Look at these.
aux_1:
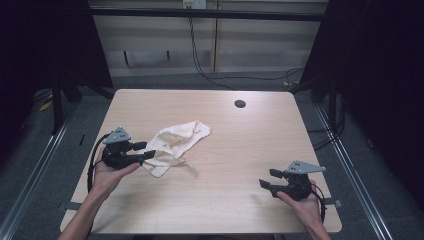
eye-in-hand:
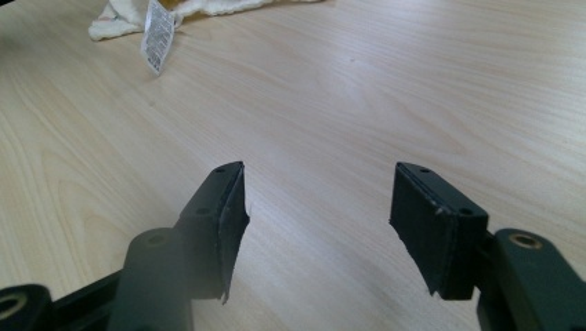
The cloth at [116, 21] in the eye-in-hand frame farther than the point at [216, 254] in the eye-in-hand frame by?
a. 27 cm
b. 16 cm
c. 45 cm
a.
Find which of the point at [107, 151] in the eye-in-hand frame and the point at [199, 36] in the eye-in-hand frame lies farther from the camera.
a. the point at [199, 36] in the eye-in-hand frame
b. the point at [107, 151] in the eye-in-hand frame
a.
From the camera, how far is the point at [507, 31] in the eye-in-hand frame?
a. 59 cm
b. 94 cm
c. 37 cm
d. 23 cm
d.
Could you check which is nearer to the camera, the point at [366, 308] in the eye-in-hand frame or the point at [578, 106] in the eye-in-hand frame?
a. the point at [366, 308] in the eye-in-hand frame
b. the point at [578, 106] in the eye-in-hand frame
a.
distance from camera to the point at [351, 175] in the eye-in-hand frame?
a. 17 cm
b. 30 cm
a.
